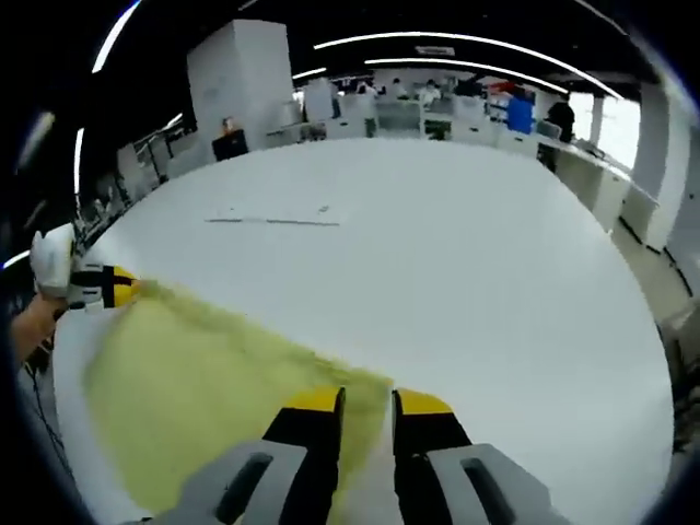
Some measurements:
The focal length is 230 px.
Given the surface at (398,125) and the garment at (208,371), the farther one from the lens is the surface at (398,125).
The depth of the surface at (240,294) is 205 mm.
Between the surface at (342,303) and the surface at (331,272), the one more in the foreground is the surface at (342,303).
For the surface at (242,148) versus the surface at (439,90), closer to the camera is the surface at (242,148).
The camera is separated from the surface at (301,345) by 159 mm.
